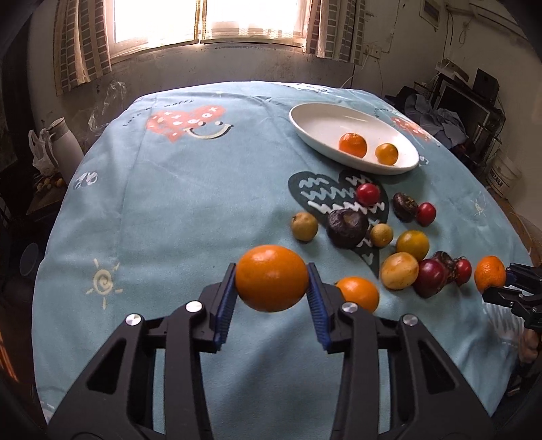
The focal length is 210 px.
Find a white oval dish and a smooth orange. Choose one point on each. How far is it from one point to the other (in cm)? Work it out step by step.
White oval dish: pixel (325, 118), depth ≈ 40.4 cm
Smooth orange: pixel (272, 278), depth ≈ 9.8 cm
Difference across the image ≈ 26.4 cm
Depth difference = 40.4 − 9.8 = 30.6 cm
Distance = √(difference across the image² + depth difference²) = √(26.4² + 30.6²) = 40.4 cm
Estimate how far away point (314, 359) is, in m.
0.128
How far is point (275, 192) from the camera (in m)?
0.241
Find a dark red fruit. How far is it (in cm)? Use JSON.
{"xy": [430, 277], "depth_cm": 15.1}
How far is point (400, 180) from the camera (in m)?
0.296
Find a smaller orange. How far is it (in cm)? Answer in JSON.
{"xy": [359, 293], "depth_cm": 14.1}
